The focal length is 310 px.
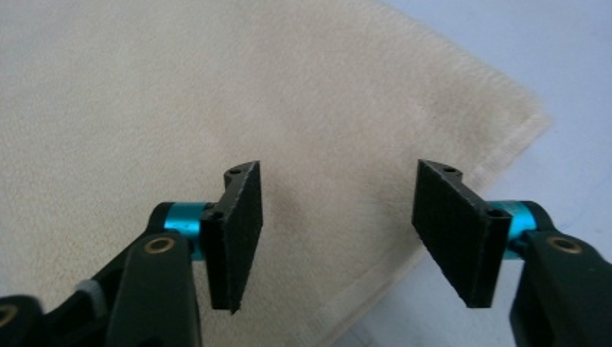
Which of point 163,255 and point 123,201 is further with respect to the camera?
point 123,201

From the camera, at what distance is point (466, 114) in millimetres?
114

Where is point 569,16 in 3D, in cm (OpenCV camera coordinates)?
(15.0, -8.9, 17.7)

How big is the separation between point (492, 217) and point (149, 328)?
0.07 m

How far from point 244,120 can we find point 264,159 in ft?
0.07

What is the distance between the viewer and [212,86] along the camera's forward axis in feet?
0.45

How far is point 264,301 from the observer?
0.09 meters

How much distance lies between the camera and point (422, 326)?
108 mm

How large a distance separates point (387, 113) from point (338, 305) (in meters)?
0.07

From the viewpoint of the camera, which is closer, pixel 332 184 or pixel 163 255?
pixel 163 255

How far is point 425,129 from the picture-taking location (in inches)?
4.57

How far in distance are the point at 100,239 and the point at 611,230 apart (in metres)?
0.19

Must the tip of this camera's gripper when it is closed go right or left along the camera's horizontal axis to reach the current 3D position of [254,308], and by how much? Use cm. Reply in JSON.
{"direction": "left", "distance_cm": 2.4}

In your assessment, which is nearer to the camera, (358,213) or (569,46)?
(358,213)

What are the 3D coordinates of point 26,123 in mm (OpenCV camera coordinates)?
(-118, -21, 132)

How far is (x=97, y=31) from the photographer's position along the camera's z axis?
162 mm

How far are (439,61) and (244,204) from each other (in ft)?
0.32

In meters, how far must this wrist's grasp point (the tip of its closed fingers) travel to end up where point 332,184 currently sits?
0.005

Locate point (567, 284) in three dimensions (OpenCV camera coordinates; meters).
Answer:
(0.045, 0.019, 0.054)

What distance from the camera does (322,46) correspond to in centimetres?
13.9

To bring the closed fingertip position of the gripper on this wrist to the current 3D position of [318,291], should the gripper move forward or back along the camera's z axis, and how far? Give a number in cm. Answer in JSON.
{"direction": "back", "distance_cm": 1.8}

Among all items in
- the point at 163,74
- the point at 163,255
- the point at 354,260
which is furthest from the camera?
the point at 163,74

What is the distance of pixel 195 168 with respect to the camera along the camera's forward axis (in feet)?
0.39

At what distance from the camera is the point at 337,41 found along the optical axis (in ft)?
0.46

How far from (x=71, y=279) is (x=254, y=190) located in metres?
0.07

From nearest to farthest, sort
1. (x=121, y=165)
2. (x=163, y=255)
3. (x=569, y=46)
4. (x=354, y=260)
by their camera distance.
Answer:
1. (x=163, y=255)
2. (x=354, y=260)
3. (x=121, y=165)
4. (x=569, y=46)

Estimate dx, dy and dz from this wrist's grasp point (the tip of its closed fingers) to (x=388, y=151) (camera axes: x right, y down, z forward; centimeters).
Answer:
(2.1, -1.4, 0.1)
